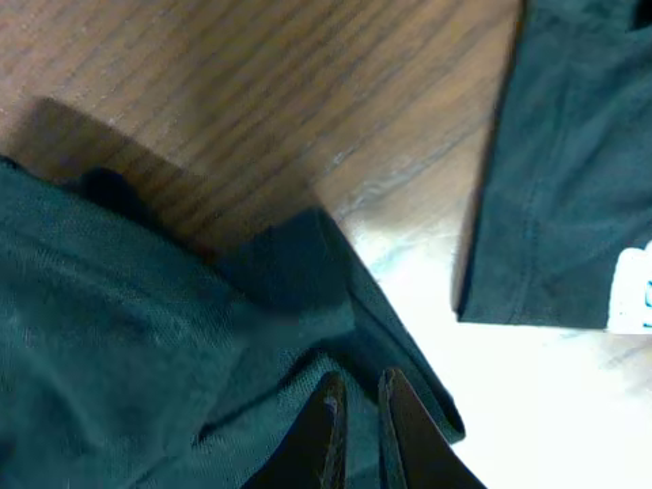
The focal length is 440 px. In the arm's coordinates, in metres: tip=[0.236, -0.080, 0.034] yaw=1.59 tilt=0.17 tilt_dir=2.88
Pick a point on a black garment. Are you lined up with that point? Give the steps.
Black garment: at (645, 154)
Spot straight below the gripper: (353, 317)
Offset right in the picture: about 0.085 m
Offset up in the picture: about 0.050 m
Picture right, in the arm's axes = (cos(yaw), sin(yaw)) = (cos(1.59), sin(1.59)) = (-0.019, 1.000)
Picture up, in the arm's axes = (-sin(yaw), cos(yaw)) = (-1.000, -0.019)
Move = offset right * picture right + offset up * picture up = 0.085 * (-0.019, 1.000) + 0.050 * (-1.000, -0.019) = (-0.052, 0.084) m
Goal = tip + move = (0.236, -0.080) + (-0.052, 0.084) = (0.184, 0.004) m
Length of the move = sqrt((-0.052)^2 + 0.084^2) = 0.099 m
Lined up (within 0.02 m)? 0.099 >= 0.02, so no
